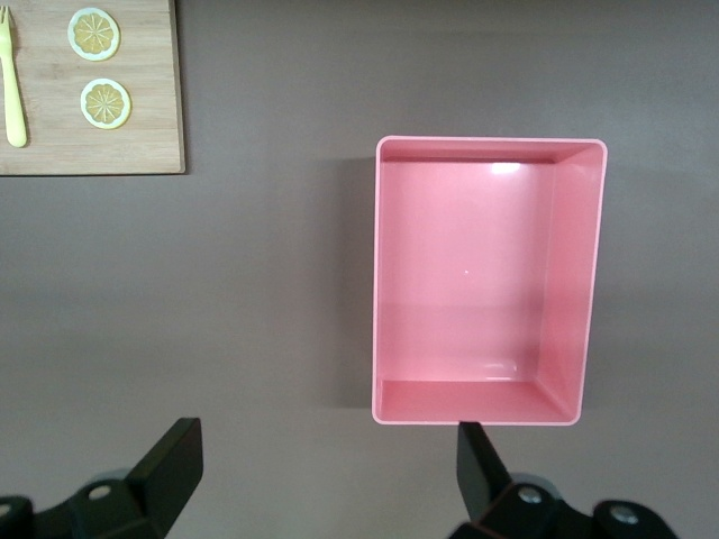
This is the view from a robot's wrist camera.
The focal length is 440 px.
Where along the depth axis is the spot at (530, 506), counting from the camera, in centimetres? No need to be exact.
10 centimetres
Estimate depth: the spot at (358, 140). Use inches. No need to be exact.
22 inches
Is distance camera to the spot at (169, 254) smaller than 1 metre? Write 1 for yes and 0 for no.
1
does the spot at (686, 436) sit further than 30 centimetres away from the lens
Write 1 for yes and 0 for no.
1
